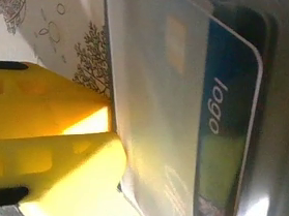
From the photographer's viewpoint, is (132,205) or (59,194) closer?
(59,194)

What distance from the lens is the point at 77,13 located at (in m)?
0.152

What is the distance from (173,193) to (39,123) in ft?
0.198

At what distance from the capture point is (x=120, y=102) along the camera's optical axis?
13.3cm

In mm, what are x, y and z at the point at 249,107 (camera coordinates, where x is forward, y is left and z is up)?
(78, -21, 0)

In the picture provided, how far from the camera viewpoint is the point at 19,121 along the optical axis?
0.484 ft

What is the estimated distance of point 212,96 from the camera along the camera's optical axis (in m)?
0.085

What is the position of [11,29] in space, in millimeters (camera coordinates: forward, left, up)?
(206, 65, 39)

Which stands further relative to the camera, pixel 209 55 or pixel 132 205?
pixel 132 205

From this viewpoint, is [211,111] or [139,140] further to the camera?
[139,140]

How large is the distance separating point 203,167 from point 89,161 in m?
0.041

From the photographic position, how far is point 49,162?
4.73 inches

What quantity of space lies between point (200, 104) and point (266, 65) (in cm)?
1.7

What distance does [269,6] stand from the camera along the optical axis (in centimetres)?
8.1

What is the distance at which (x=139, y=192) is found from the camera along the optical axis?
0.145 m

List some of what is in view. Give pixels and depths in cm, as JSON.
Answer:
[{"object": "partly sleeved blue card", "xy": [225, 124], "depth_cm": 8.5}]

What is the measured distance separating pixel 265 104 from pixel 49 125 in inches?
3.41

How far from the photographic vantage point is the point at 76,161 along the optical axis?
12.2cm
